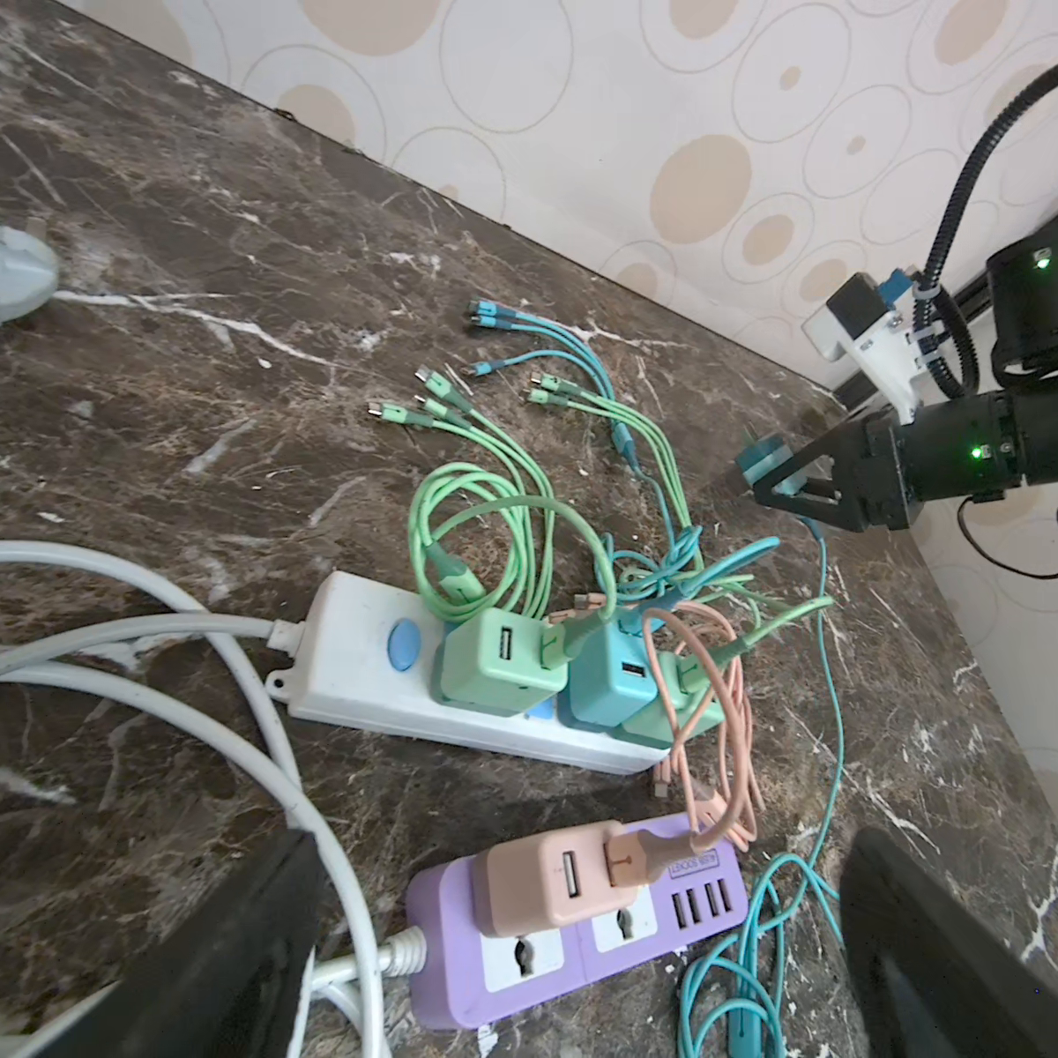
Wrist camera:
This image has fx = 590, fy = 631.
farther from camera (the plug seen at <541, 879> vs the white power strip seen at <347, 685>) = The white power strip.
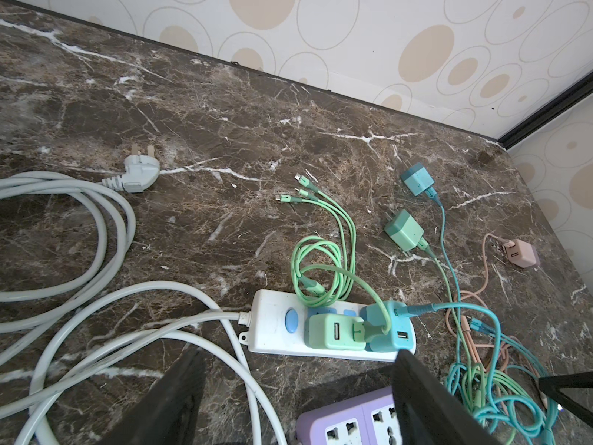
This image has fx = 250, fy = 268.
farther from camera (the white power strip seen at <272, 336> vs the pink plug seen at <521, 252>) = The pink plug.
